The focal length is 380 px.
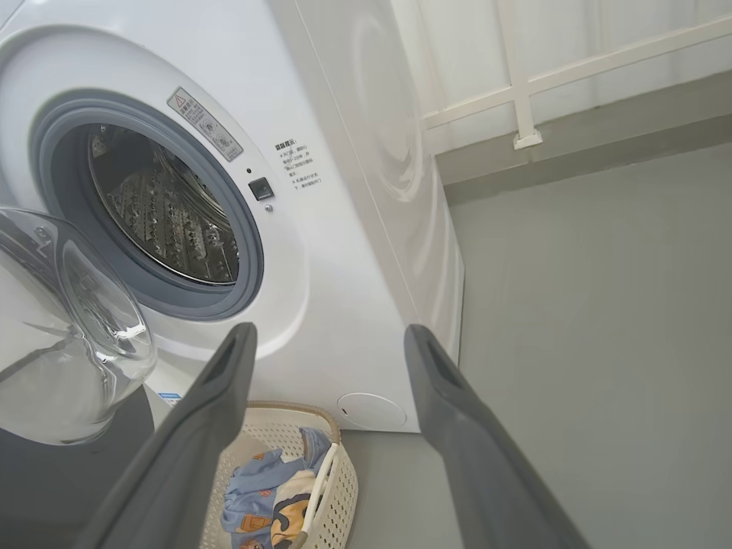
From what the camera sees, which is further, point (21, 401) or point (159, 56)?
point (159, 56)

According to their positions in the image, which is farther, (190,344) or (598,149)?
(598,149)

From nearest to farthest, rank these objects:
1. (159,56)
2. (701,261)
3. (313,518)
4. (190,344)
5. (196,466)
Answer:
(196,466)
(159,56)
(313,518)
(190,344)
(701,261)

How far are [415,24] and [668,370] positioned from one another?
3.460 ft

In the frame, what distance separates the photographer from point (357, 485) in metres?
0.583

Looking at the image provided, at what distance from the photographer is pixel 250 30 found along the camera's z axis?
0.960 feet

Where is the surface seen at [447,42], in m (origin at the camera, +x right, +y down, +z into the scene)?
(0.225, -0.658, 1.137)

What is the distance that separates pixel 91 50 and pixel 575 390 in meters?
0.756

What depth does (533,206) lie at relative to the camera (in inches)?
41.58

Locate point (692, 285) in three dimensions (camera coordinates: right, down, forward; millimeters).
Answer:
(550, 20, 684)

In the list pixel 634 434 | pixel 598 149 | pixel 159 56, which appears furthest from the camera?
pixel 598 149

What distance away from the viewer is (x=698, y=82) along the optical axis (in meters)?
1.114

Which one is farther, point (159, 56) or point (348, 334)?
point (348, 334)

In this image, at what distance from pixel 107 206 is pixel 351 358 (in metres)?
0.468

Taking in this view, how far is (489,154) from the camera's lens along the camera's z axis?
4.103 ft

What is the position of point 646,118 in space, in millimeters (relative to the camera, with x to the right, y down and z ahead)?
(715, -399, 1059)

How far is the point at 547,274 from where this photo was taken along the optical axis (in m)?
0.834

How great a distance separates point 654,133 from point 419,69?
2.069 ft

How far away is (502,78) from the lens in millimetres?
1155

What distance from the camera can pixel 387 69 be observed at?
548 millimetres

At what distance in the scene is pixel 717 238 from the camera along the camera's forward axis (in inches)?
29.50

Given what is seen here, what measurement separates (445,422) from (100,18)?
0.420 m

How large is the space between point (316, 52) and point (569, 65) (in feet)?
3.348
